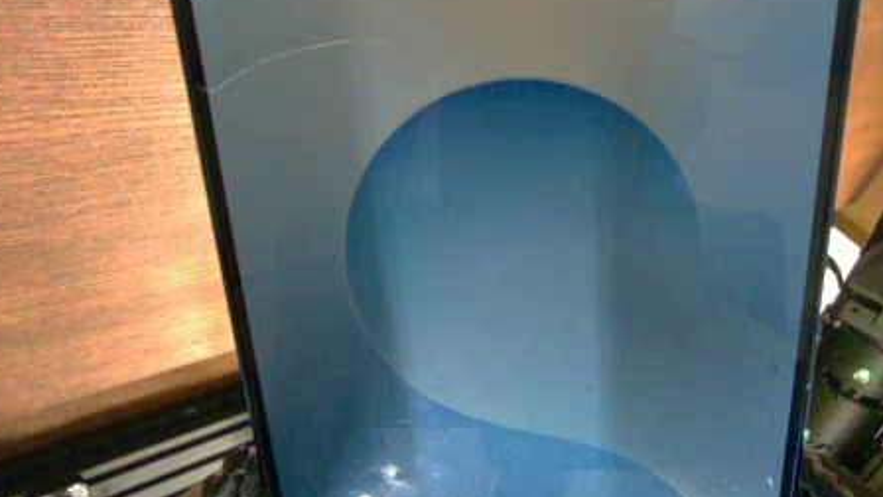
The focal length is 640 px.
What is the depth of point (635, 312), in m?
0.087
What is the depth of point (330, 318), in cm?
8.5
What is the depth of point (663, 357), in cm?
8.9
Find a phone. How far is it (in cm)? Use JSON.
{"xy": [519, 91], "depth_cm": 7.8}
